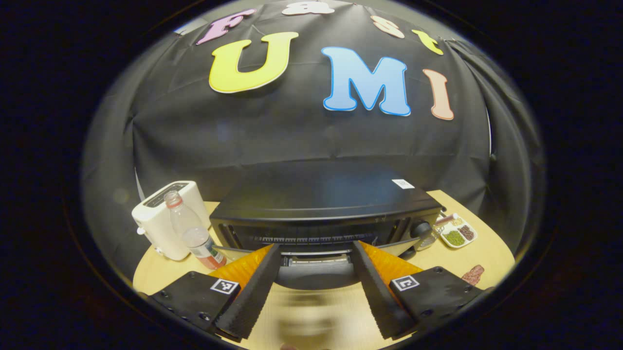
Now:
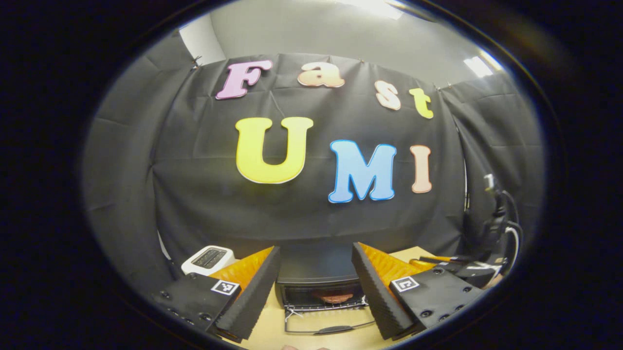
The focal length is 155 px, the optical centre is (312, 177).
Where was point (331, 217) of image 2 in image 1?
[329, 130]
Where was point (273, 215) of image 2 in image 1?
[251, 132]
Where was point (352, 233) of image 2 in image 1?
[358, 155]
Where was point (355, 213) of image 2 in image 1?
[361, 128]
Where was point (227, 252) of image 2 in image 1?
[189, 183]
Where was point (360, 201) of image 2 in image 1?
[367, 112]
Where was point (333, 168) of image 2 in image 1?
[327, 72]
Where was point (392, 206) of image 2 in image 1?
[408, 128]
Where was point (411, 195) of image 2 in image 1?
[430, 120]
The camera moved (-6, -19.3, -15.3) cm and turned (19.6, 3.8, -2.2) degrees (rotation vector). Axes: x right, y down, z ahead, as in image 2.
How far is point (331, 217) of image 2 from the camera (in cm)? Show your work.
Match in image 1: (329, 130)
Lens distortion: too large to triangulate
Estimated depth ≈ 66.7 cm
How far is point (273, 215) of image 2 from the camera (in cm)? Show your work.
Match in image 1: (251, 132)
Lens distortion: too large to triangulate
Estimated depth ≈ 62.8 cm
